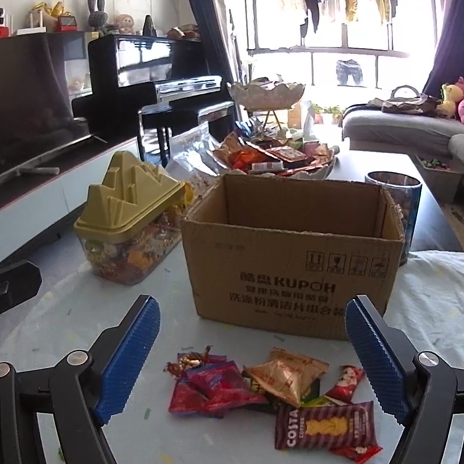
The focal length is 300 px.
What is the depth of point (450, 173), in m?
1.43
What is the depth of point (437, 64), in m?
2.04
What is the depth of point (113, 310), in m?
0.39
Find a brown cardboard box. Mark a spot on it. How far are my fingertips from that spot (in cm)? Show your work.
Where the fingertips would meet: at (255, 297), depth ≈ 12.9 cm
Brown cardboard box: at (278, 255), depth ≈ 29.1 cm
Forward = object depth - fingertip depth = 29.1 - 12.9 = 16.2 cm
Right of the fingertips ≈ 2.4 cm
Down from the fingertips ≈ 0.2 cm
Total distance = sqrt(forward^2 + right^2 + down^2) = sqrt(16.2^2 + 2.4^2 + 0.2^2) = 16.4 cm
